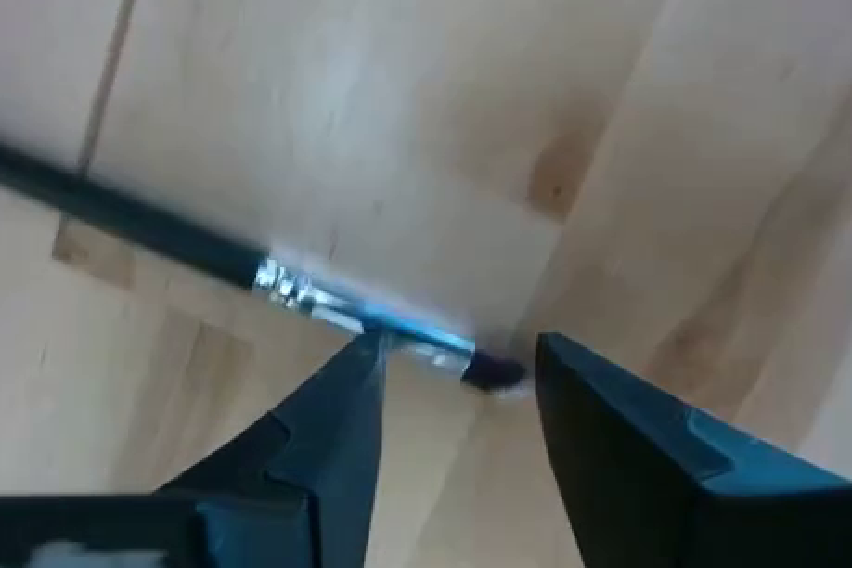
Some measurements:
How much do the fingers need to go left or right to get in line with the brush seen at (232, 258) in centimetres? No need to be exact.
Left: 4 centimetres
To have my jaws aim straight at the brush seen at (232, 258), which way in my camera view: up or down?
Up
